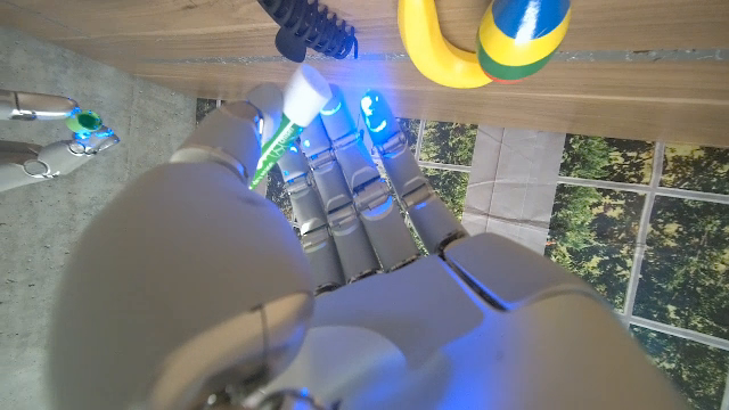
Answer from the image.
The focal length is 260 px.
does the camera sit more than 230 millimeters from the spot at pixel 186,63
yes
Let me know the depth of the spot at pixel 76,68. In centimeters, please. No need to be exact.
65
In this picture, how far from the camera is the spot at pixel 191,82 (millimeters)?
693
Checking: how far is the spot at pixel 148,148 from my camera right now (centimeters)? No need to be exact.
81
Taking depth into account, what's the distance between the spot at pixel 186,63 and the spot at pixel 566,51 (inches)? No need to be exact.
25
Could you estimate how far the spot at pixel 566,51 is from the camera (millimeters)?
248
